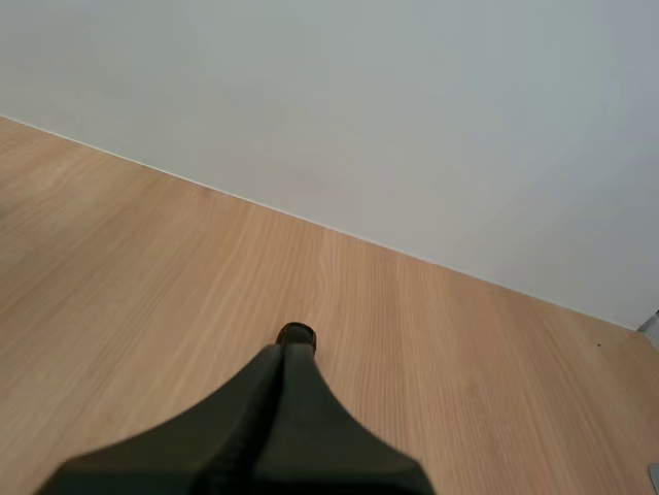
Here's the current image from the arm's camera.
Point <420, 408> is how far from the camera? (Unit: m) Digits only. 0.286
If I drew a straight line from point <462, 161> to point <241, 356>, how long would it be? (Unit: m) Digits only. 0.270
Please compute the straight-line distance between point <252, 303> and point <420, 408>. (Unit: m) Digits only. 0.148
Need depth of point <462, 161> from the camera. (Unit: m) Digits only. 0.384
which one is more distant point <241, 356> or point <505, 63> point <505, 63>
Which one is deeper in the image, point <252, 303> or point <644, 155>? point <644, 155>
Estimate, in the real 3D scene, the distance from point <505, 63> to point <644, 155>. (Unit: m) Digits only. 0.163
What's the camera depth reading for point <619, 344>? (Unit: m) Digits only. 0.449
